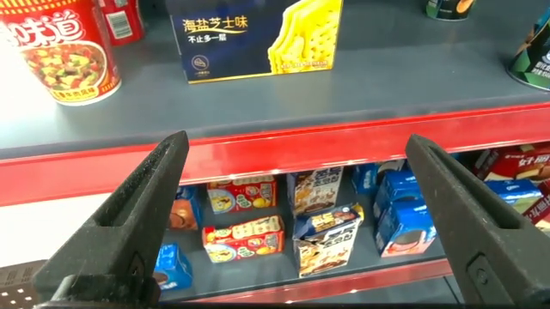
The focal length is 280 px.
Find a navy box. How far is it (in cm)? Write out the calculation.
Pixel: (257, 39)
Endpoints: (176, 42), (337, 42)
Size in the image = 337 - 176 = 161 px
Real size: about 15.2 cm
Depth = focal length * real size / size in the image = 280 * 15.2 / 161 = 26.4 cm
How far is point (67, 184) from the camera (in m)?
0.231
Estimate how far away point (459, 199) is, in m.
0.089
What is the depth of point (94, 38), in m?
0.236
